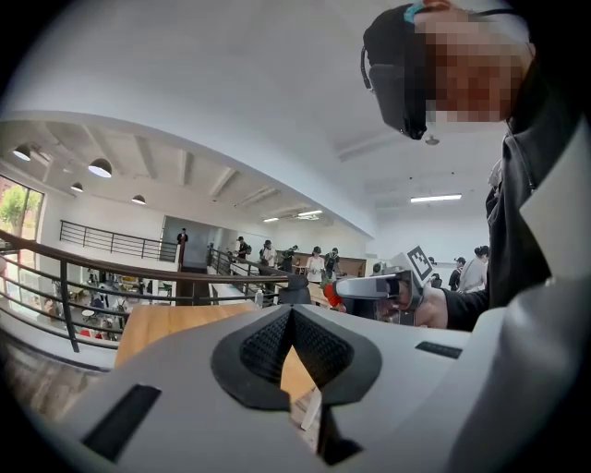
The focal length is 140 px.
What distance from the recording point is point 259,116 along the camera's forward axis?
3.962ft

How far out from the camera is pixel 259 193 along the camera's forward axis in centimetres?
439.5

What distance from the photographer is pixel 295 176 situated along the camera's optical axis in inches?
61.78

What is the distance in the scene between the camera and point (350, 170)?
2619 millimetres

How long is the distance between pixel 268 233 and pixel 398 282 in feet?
21.149

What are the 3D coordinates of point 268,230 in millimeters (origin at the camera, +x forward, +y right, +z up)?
(6463, -1217, 528)

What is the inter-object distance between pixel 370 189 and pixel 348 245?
184.3 centimetres

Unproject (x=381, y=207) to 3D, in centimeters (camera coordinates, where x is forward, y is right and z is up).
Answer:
(379.4, 265.8, 104.7)

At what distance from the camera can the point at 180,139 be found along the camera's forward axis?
74.4 centimetres

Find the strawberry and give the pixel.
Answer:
(331, 296)

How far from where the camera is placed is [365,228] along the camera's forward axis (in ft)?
10.222

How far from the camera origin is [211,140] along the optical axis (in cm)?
89.8

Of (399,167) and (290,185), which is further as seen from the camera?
(399,167)

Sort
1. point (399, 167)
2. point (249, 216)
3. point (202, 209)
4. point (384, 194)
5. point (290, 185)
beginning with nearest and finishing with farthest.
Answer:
point (290, 185), point (399, 167), point (384, 194), point (202, 209), point (249, 216)

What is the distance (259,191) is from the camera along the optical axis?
4.435 metres

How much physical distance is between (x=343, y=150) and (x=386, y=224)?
2.643 m

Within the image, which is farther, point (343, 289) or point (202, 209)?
point (202, 209)

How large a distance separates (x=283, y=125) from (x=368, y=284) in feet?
6.461
